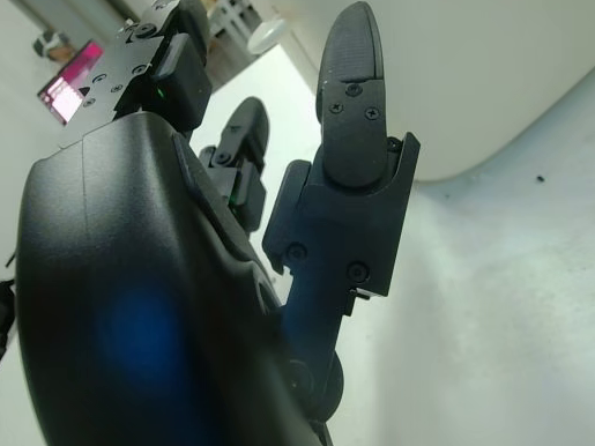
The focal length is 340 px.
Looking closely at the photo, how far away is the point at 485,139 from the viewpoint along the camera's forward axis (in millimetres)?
173

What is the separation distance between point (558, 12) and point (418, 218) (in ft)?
0.367

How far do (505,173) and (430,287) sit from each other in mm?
69

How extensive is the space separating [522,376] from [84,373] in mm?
137

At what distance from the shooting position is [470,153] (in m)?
0.176

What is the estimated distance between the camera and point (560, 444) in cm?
11.0

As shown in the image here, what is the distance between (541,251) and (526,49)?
0.091 metres

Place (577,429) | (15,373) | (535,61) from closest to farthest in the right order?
1. (577,429)
2. (535,61)
3. (15,373)

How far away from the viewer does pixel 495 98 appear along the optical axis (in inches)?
6.46

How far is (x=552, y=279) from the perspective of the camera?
13.7 cm

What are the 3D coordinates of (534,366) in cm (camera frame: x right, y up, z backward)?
(8.2, -5.0, -12.5)

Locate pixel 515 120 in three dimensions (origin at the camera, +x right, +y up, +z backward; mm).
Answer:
(108, 51, -172)

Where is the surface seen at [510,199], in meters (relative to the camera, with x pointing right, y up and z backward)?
(0.100, 0.011, -0.166)

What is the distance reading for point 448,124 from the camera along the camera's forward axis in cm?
16.7

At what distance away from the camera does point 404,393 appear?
0.145 metres

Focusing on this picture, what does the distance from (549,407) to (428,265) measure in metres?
0.070

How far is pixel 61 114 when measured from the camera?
105.4 cm

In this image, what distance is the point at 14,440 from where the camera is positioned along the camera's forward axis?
0.312m

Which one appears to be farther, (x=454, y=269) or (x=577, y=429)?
(x=454, y=269)

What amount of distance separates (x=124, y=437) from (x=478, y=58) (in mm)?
182

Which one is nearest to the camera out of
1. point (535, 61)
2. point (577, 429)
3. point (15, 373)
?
point (577, 429)

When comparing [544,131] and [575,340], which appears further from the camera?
[544,131]

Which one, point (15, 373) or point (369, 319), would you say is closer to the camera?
point (369, 319)
